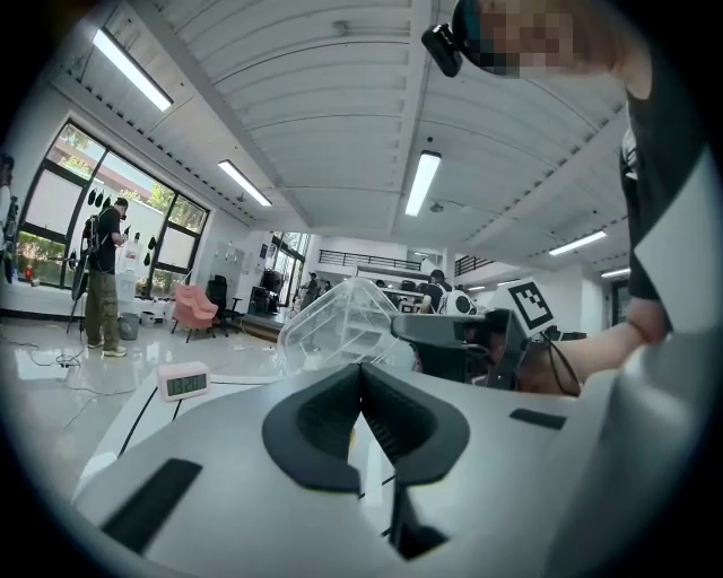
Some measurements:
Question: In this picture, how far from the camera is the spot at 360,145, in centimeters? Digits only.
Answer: 171.2

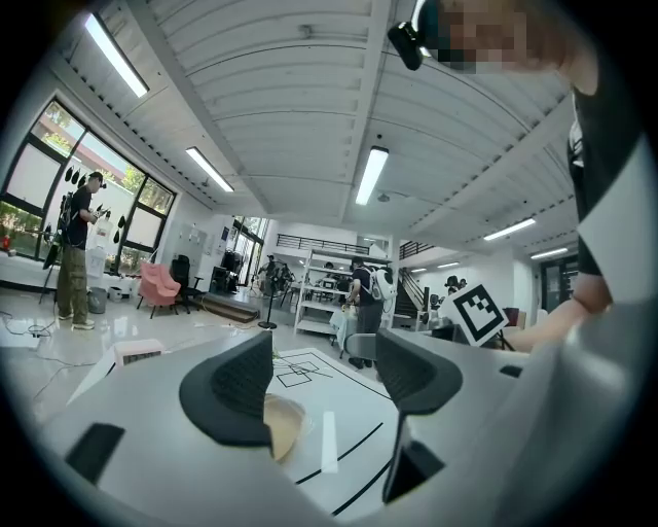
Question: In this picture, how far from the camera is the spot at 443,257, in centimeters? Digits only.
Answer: 440.0

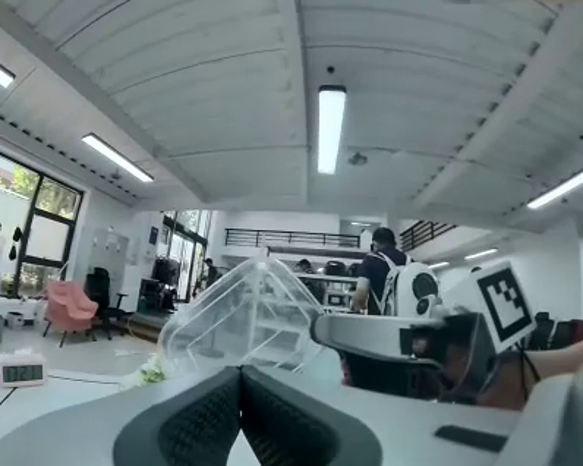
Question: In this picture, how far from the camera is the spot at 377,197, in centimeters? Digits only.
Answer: 395.1

